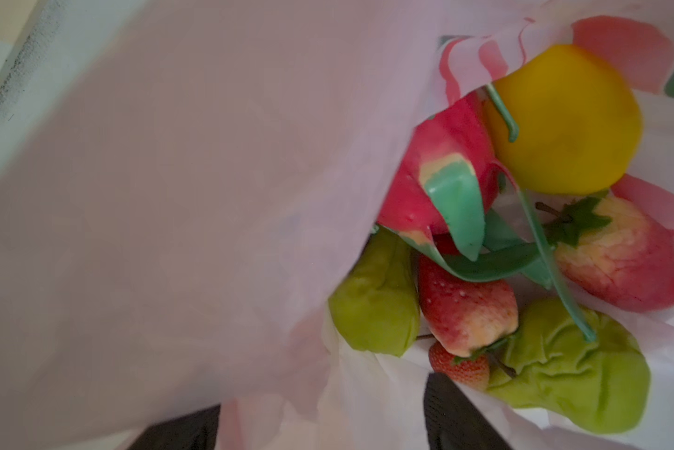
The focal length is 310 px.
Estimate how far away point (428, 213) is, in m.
0.173
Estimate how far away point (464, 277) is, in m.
0.187
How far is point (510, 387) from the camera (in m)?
0.198
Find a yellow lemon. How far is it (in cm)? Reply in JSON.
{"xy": [567, 97], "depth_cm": 16.5}
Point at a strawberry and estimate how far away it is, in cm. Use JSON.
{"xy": [617, 255], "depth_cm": 17.0}
